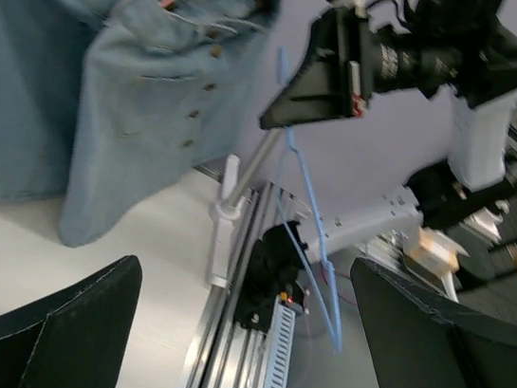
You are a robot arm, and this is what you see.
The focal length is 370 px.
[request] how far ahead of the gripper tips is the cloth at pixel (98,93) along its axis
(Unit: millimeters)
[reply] 288
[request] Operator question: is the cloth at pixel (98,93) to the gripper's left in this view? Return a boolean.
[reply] True
